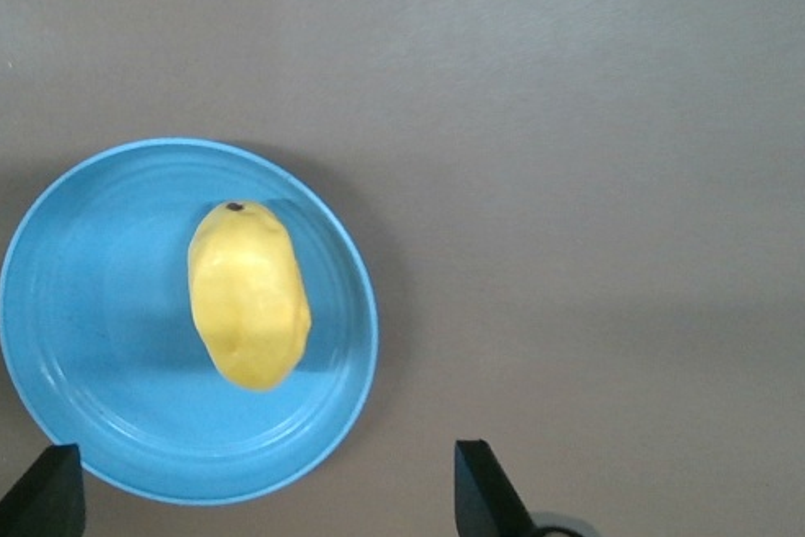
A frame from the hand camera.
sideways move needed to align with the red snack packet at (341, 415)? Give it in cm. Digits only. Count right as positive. not in this picture
